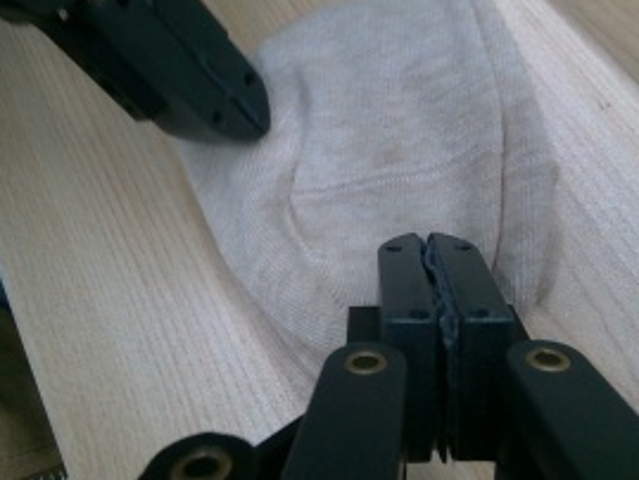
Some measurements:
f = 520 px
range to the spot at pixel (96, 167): 15.7 centimetres
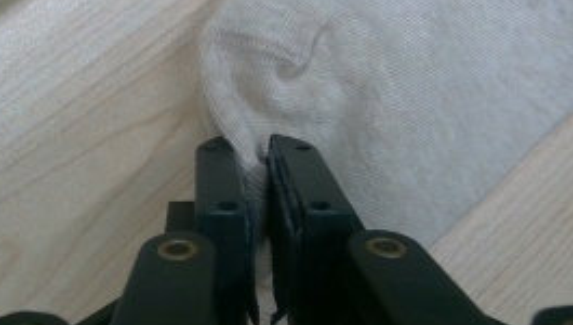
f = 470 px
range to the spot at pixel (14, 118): 9.9 centimetres
